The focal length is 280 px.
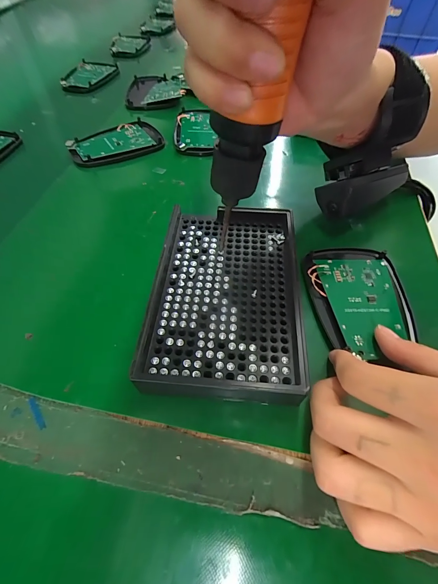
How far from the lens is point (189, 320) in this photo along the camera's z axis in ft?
0.562

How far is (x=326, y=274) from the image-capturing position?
0.657 ft

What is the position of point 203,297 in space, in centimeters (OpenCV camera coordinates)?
(-1.0, 0.3, 18.1)

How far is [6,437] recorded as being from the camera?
0.147 m

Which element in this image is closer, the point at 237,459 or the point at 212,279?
the point at 237,459

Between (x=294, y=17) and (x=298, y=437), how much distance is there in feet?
0.579

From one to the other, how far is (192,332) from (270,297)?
0.055 m

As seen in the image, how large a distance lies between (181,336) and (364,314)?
117 millimetres

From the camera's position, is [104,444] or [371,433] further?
[104,444]

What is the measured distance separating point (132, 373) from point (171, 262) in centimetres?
8.4

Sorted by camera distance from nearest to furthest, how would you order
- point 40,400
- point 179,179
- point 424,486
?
point 424,486 → point 40,400 → point 179,179

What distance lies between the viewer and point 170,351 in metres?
0.160

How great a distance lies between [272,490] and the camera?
133mm

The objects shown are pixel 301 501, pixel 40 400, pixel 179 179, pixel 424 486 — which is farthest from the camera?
pixel 179 179

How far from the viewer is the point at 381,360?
0.164 meters

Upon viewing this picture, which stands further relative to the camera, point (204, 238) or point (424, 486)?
point (204, 238)

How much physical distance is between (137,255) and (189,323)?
0.098 meters

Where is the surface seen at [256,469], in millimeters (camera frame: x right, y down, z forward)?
(19, 87, 139)

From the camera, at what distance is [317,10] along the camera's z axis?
0.098 metres

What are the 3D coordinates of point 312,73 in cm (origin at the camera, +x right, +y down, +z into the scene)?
(3.9, -9.1, 11.8)

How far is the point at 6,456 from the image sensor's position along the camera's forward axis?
14.2 centimetres

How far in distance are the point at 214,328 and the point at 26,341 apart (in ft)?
0.394

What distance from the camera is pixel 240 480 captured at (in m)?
0.136
